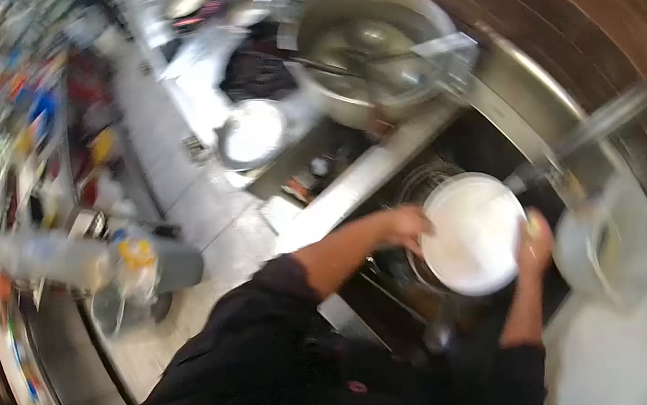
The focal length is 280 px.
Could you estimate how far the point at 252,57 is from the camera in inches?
32.18

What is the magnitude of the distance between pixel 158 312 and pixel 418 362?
1.688 meters

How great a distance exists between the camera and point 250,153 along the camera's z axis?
730 mm

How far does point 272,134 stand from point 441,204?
45.0cm

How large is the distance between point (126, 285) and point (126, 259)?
13.7 cm

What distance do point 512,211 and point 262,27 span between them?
930 mm

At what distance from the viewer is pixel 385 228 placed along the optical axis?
477mm

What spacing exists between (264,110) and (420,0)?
0.476 m

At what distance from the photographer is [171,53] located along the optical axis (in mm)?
948

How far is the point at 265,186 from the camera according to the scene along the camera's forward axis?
2.880 ft

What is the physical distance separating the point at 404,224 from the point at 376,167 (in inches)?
6.26

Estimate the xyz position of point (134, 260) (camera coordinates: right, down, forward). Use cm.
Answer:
(-92.7, 27.9, 112.9)

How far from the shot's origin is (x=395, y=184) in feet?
2.617

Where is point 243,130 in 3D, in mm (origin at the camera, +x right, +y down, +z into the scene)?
(-218, -192, 722)

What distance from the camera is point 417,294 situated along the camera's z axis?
78.3 centimetres

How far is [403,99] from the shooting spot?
0.464 metres

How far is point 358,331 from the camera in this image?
53.3 cm

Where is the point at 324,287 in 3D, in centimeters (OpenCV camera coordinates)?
(0.0, 12.2, 39.7)
